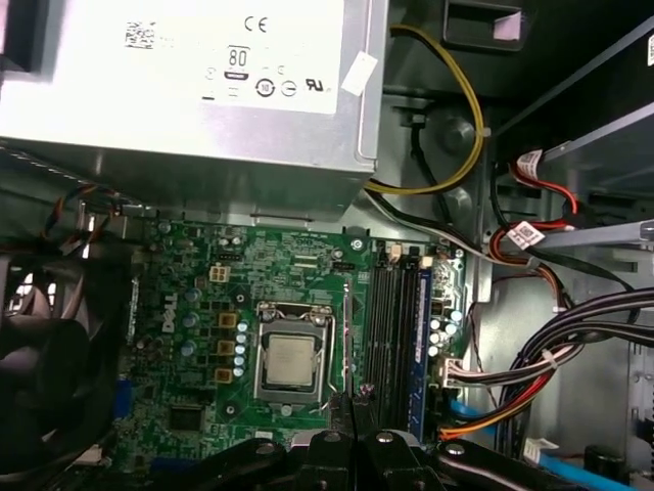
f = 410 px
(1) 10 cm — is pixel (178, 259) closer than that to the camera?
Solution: No
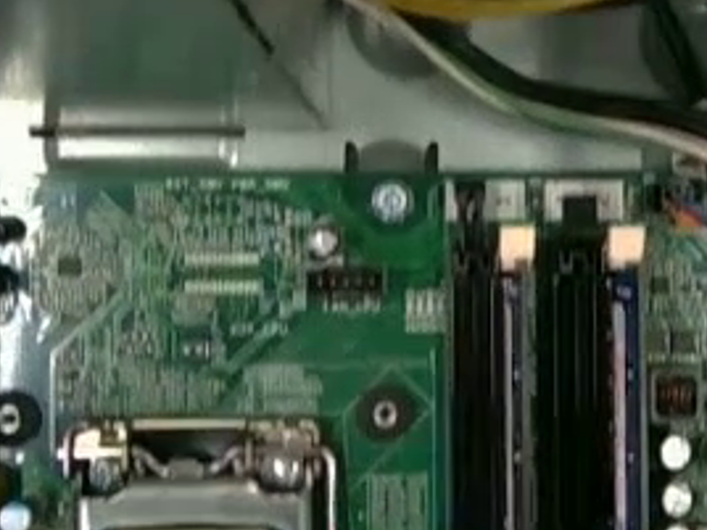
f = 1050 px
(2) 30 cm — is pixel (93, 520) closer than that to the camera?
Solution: Yes
